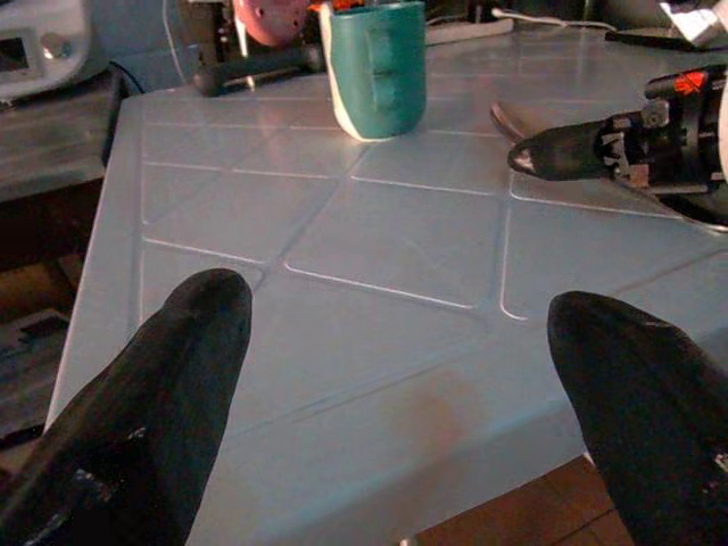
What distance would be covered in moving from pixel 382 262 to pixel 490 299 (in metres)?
0.06

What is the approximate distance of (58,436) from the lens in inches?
2.28

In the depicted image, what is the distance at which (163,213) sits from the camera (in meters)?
0.31

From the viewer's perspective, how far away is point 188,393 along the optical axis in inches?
2.76

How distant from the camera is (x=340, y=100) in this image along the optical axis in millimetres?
370

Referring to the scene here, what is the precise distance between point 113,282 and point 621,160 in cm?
27.2

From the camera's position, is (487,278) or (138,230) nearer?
(487,278)

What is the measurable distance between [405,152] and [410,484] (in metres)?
0.27

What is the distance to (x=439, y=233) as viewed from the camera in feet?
0.82

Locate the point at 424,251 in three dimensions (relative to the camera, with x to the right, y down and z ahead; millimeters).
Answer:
(29, -10, 235)

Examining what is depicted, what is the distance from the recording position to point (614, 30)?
0.71 m

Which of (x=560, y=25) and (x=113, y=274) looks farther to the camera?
(x=560, y=25)

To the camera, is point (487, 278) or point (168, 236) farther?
point (168, 236)

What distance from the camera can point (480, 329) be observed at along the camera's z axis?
0.18 m

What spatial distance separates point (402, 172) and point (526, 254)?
0.13m

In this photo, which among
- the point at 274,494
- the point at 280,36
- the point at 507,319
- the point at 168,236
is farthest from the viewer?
the point at 280,36

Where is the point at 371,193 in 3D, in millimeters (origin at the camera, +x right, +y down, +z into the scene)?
(3, -50, 299)

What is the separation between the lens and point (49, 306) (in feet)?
3.19

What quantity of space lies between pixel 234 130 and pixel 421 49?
0.21 metres

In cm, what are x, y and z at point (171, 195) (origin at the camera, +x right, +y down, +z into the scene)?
(-14.3, -5.7, 33.9)

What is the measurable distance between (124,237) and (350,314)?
0.17m

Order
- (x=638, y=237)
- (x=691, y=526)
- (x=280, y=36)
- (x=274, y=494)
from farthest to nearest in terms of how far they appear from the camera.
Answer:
(x=280, y=36) > (x=638, y=237) > (x=274, y=494) > (x=691, y=526)

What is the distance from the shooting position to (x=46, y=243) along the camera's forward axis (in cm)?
48.0
